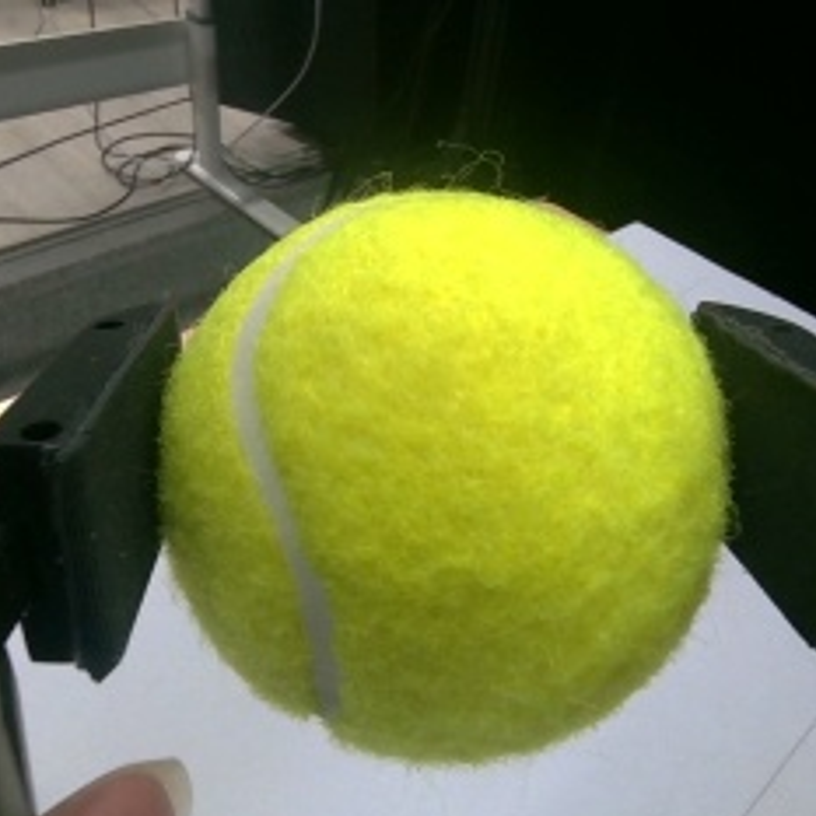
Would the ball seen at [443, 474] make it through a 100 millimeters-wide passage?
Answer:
Yes
